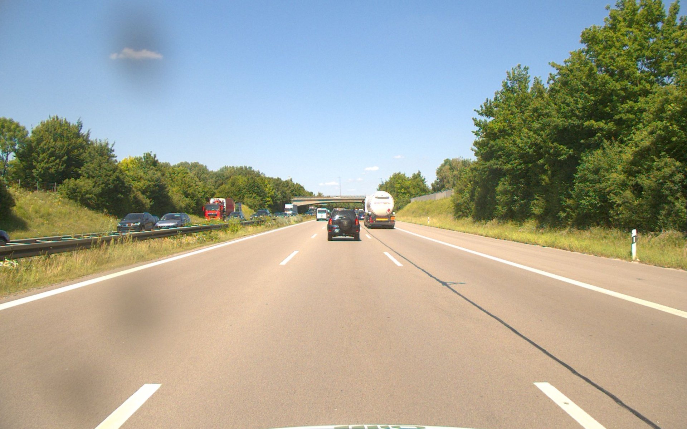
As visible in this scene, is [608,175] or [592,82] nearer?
[608,175]

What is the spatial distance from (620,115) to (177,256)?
23755mm

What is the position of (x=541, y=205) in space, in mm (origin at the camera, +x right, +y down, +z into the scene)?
(13448, -404, 40319)

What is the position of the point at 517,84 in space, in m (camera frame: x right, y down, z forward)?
(15.29, -10.99, 52.49)

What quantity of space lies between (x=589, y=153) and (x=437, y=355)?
93.6 feet

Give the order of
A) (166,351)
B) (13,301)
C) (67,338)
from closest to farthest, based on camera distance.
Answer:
(166,351)
(67,338)
(13,301)

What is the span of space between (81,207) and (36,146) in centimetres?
880

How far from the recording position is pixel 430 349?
6.52 m

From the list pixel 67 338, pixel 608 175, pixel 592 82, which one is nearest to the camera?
pixel 67 338

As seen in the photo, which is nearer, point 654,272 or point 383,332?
point 383,332

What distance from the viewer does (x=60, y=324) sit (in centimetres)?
776

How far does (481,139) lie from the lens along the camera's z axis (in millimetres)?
57189

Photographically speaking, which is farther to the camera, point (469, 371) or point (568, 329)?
point (568, 329)

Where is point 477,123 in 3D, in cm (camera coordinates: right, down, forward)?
(1169, -761, 5240)

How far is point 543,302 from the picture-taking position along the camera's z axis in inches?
398

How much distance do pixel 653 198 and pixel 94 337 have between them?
2502 cm

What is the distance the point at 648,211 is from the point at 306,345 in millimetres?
23828

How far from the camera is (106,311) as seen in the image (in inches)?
346

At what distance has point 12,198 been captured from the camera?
2019 inches

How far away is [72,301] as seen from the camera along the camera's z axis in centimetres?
984

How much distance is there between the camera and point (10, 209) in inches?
2016

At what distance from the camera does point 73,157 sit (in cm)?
7553

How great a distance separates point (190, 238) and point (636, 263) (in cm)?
1833
